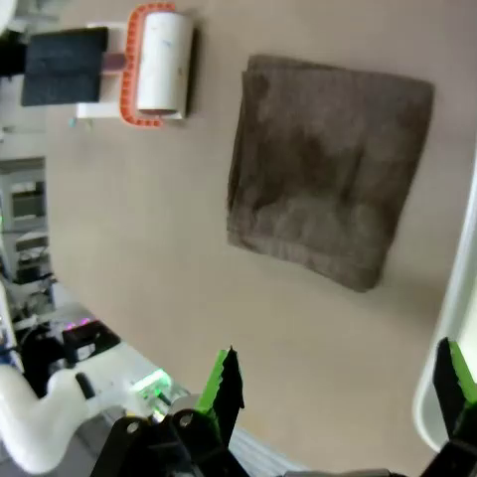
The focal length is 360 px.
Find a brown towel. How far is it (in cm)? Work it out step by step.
Pixel: (331, 138)
Edge pixels: (310, 269), (340, 69)
Size in pixels = √((340 − 310)² + (269 − 69)²) = 202 px
Actual size ≈ 15.5 cm
Distance = focal length × actual size / size in pixels = 360 × 15.5 / 202 = 27.6 cm
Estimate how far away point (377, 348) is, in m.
0.274
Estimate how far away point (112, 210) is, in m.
0.482
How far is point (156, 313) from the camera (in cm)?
45.9
